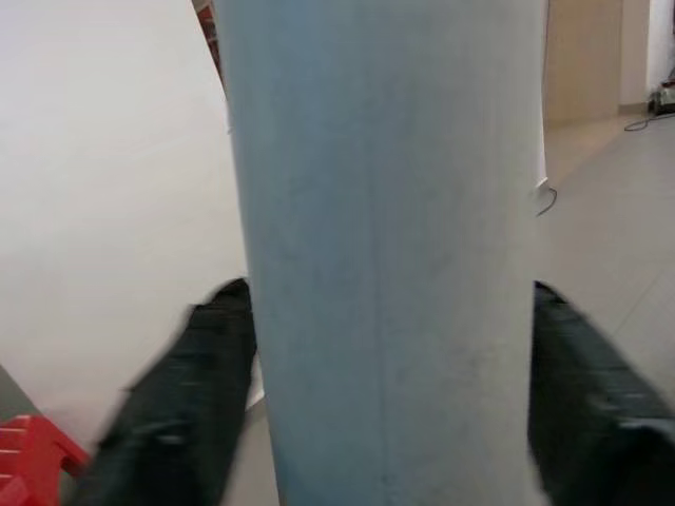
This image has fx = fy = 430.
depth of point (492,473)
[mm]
around 65 mm
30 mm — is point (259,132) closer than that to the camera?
nope
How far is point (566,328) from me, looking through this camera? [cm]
around 7.2 cm
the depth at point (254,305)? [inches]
around 2.7 in
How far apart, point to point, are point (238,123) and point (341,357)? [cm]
around 3.8 cm
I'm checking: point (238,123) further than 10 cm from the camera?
nope
